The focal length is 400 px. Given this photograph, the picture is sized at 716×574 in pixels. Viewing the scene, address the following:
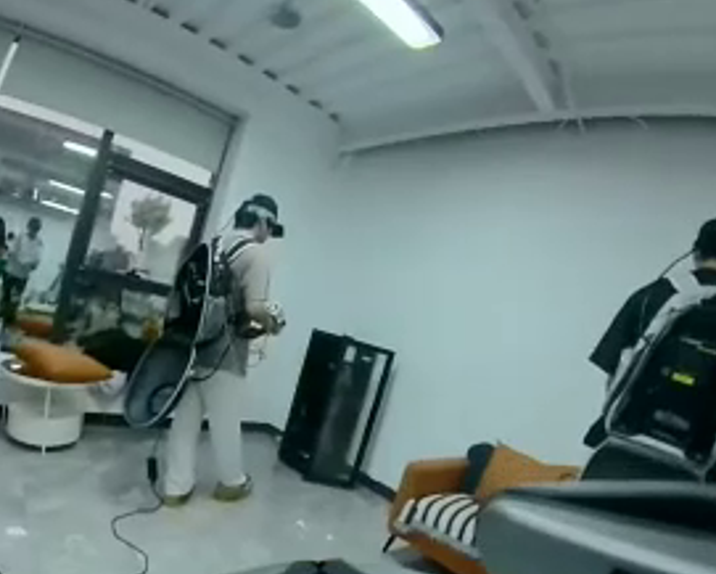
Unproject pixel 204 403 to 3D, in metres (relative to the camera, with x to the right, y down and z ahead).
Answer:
(-0.725, 0.543, 1.741)

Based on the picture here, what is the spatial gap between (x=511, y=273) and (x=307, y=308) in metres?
1.752

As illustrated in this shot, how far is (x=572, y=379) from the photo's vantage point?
197.8 cm

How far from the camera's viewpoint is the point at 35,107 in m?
2.135

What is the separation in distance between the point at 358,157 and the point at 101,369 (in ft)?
8.703

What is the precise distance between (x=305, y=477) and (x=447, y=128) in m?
2.587

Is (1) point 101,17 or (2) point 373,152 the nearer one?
(1) point 101,17

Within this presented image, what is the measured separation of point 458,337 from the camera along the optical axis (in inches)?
97.82

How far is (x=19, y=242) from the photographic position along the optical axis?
2.163m

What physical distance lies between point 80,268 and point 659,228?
3.555 metres

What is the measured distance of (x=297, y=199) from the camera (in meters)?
3.362

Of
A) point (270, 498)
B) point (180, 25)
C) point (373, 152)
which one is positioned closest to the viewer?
point (270, 498)

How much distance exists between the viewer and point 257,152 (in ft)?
10.079

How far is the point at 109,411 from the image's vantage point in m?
2.358

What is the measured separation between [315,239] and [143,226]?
1438mm

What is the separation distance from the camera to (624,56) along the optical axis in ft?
6.068

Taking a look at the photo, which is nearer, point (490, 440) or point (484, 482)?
point (484, 482)

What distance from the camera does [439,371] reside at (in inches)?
98.55

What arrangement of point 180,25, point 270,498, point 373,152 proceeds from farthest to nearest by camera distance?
point 373,152, point 180,25, point 270,498

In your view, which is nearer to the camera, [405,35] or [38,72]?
[405,35]

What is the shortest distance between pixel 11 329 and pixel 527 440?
3.338 m

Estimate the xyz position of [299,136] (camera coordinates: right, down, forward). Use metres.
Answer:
(-0.464, -1.275, 3.307)

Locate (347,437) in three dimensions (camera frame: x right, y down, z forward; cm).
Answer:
(-5.8, 102.0, 258.0)
